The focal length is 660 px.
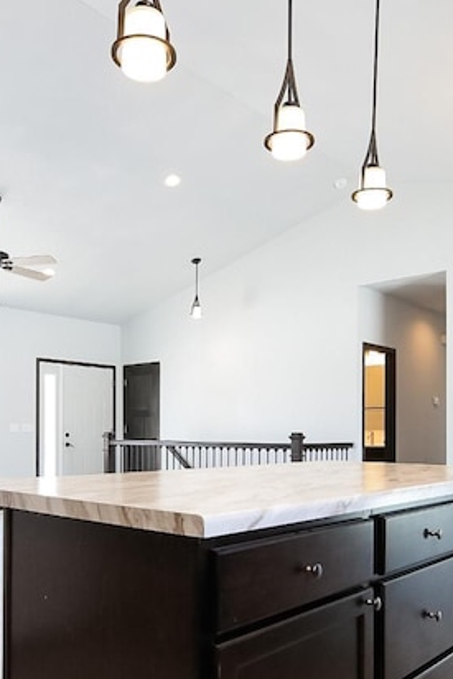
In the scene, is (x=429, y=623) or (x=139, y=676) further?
(x=429, y=623)

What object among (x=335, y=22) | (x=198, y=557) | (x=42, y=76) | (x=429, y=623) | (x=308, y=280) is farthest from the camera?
(x=308, y=280)

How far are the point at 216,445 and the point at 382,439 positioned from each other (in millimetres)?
3028

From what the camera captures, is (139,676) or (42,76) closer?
(139,676)

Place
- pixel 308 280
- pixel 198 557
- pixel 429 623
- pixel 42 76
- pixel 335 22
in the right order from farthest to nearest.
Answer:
pixel 308 280 → pixel 42 76 → pixel 335 22 → pixel 429 623 → pixel 198 557

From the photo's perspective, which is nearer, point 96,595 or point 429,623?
point 96,595

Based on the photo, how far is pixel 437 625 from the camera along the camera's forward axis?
1771mm

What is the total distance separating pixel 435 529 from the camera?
1780 mm

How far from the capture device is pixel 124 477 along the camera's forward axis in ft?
6.05

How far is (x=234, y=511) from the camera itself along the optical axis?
1111mm

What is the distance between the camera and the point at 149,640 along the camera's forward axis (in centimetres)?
112

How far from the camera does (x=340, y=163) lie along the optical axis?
281 inches

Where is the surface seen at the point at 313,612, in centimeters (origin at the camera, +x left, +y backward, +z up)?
(-18, -129, -57)

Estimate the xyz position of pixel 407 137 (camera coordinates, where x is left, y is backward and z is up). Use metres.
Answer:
(-1.49, -5.72, 1.60)

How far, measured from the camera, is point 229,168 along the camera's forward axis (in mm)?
6922

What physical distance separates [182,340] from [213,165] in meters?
3.23

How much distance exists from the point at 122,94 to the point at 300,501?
4790 millimetres

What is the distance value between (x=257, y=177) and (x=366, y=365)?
104 inches

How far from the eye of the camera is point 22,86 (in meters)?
5.09

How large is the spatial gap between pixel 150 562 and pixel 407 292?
7.73m

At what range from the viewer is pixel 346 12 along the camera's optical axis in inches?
154

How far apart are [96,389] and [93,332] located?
86 cm

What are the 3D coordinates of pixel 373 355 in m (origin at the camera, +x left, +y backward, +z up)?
(-1.84, -8.32, -0.27)
